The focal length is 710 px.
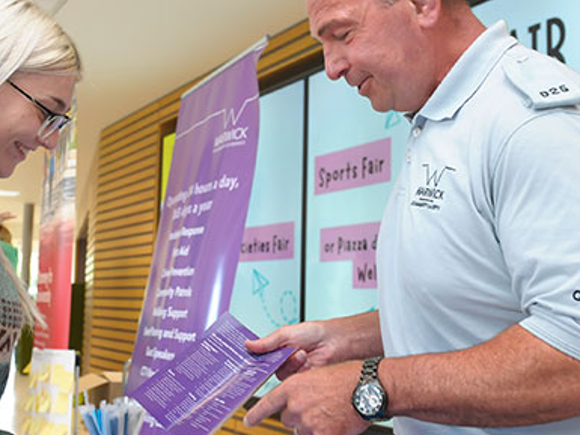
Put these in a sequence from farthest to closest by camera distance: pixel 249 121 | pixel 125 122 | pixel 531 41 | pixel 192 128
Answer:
pixel 125 122
pixel 531 41
pixel 192 128
pixel 249 121

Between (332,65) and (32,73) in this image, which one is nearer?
(32,73)

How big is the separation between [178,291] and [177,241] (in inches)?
8.9

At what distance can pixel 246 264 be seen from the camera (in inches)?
230

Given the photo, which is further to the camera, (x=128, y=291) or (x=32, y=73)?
(x=128, y=291)

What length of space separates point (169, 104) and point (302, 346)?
5.92 metres

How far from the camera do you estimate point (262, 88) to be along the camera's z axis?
5812mm

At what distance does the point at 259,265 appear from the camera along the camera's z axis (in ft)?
18.5

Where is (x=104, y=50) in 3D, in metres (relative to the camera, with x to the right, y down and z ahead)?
(-1.59, -1.44, 5.99)

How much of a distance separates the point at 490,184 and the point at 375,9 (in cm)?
45

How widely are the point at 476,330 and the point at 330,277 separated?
3.70m

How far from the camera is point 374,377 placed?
1096 mm

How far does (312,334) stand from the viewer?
1524 millimetres

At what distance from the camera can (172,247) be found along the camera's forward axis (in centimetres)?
294

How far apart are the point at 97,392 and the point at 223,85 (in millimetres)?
1576

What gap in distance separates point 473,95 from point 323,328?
0.60 m

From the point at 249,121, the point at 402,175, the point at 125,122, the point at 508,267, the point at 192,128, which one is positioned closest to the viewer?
the point at 508,267

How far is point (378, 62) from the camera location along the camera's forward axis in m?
1.40

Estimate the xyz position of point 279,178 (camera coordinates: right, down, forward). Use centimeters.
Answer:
(-9, -31, 555)

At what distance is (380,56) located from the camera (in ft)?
4.58

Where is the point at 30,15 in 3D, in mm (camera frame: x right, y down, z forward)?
(-462, -361, 1230)

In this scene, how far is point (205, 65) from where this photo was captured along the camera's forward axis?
20.8ft

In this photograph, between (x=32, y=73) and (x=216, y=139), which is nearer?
(x=32, y=73)
